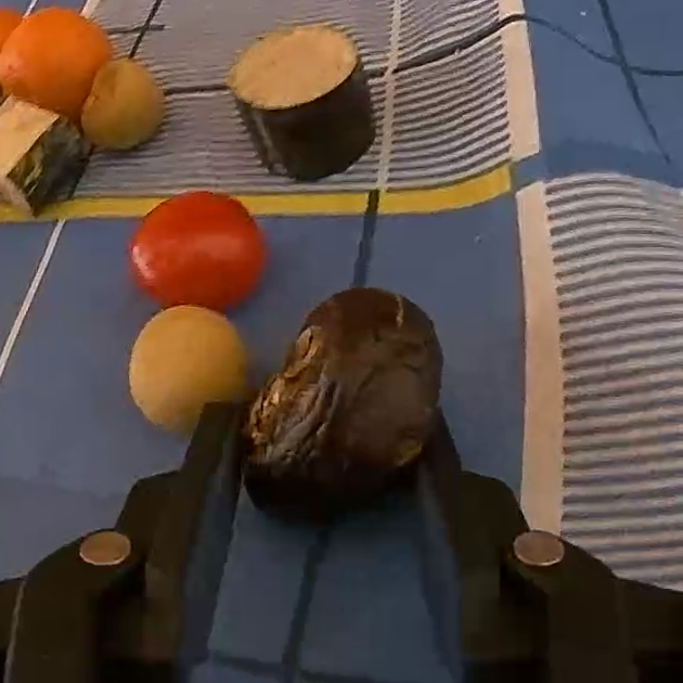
Given the brownish fruit seen at [123, 102], is the dark brown wrinkled fruit seen at [351, 410] left or right of it in the image?
(1) right
(2) left
1
Is the dark brown wrinkled fruit seen at [351, 410] a place that the brownish fruit seen at [123, 102] reaches by moving closer to the camera or farther from the camera?
(1) closer
(2) farther
1
Picture-wise, does getting the cut block seen at [31, 152] to the dark brown wrinkled fruit seen at [351, 410] require moving it down or up?
(1) up
(2) down
2
